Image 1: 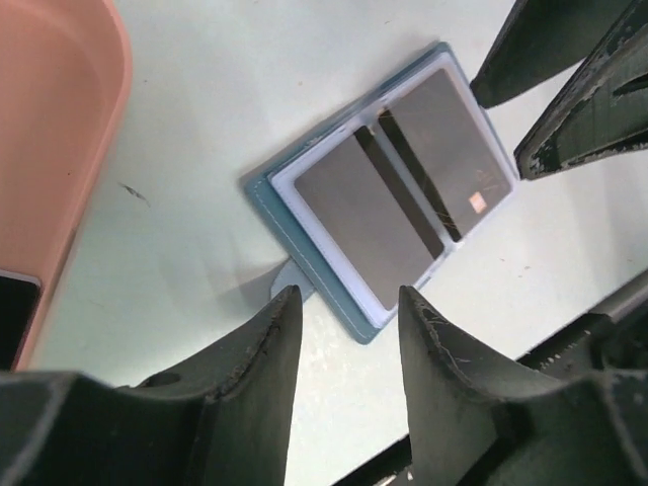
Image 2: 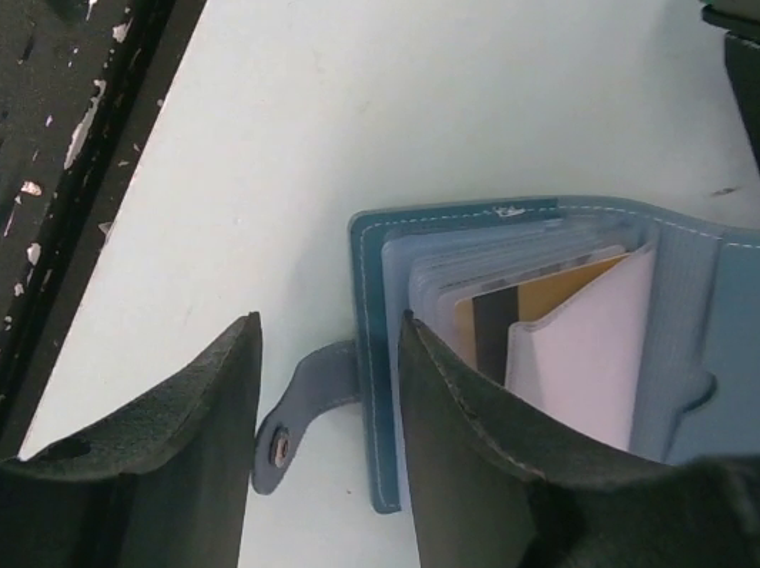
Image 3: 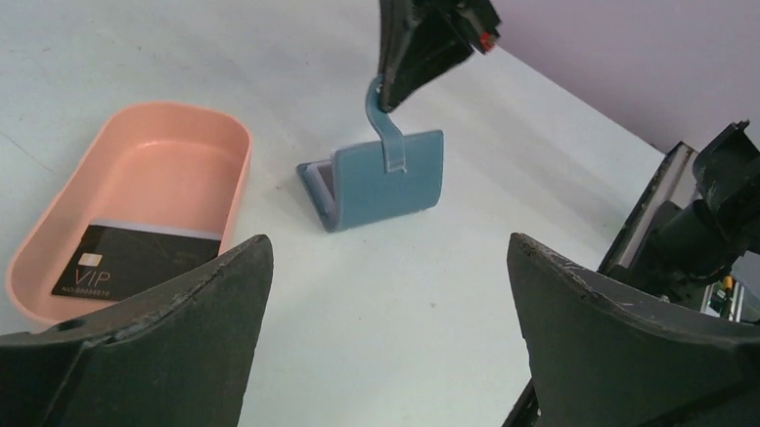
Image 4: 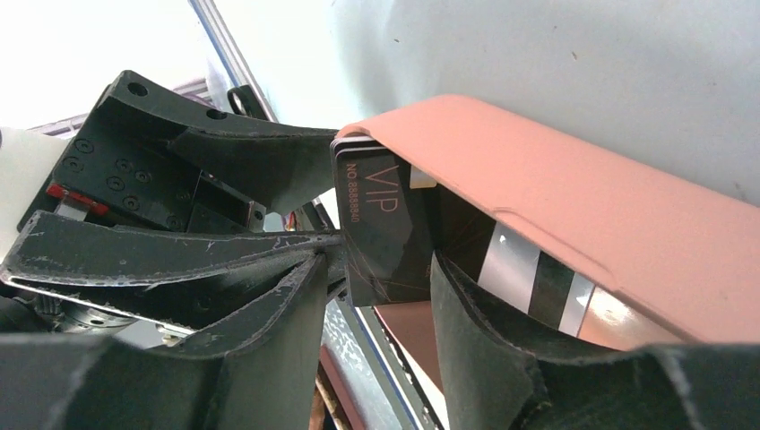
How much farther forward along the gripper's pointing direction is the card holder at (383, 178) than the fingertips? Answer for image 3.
0.138 meters.
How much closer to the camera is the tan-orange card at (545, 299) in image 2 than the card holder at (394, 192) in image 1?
0.070 meters.
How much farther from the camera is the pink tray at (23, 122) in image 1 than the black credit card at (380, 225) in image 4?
0.026 meters.
